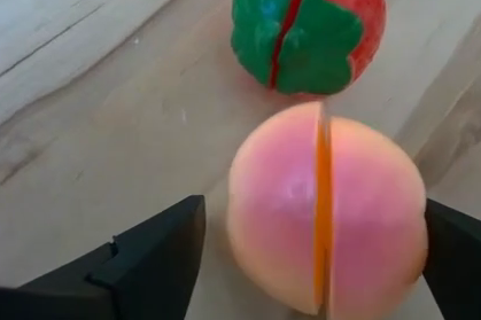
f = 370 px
the peach ball located at (326, 216) physical width (mm): 52
camera depth of the peach ball located at (326, 216) (mm): 80
